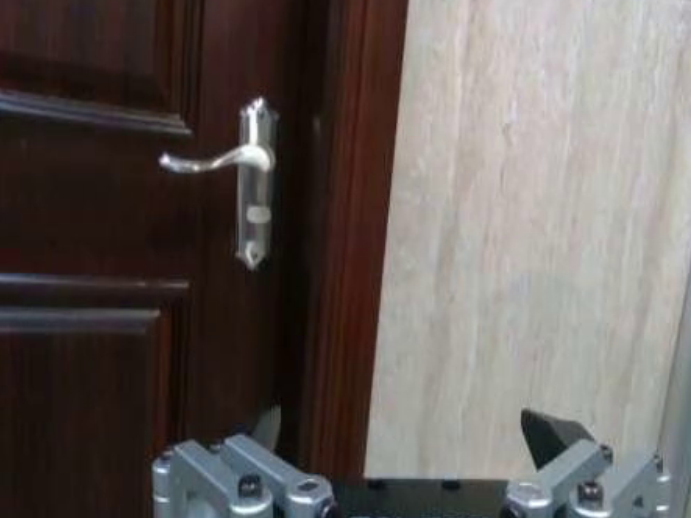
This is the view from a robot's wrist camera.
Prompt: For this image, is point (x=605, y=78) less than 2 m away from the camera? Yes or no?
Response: yes

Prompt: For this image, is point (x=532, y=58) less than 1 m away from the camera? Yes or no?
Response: yes

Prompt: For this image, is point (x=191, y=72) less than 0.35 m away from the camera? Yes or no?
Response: no

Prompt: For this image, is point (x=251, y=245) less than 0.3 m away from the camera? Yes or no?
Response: no

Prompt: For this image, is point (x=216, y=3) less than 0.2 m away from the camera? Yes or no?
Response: no

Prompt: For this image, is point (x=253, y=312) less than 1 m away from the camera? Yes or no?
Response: yes

